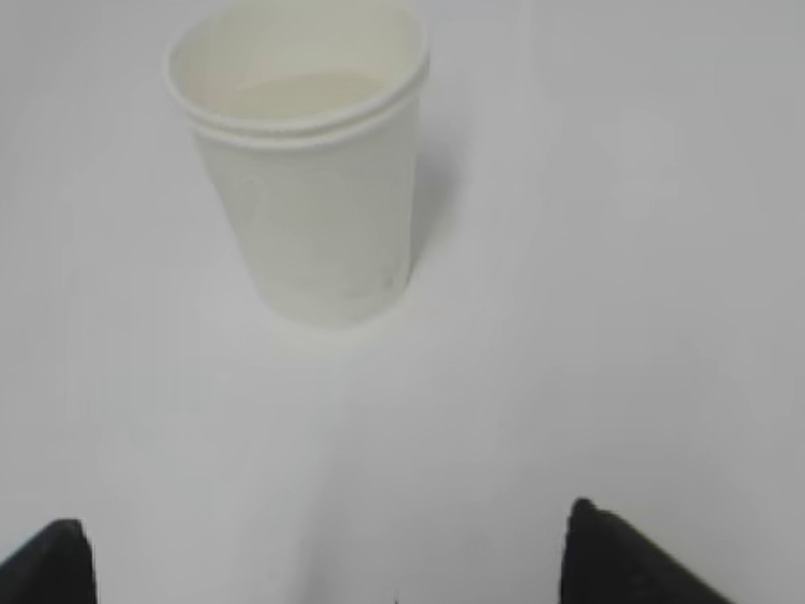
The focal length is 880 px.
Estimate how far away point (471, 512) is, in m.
0.243
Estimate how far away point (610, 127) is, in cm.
34.1
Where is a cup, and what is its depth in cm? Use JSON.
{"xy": [298, 82], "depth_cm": 27.6}
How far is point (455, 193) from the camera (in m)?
0.328
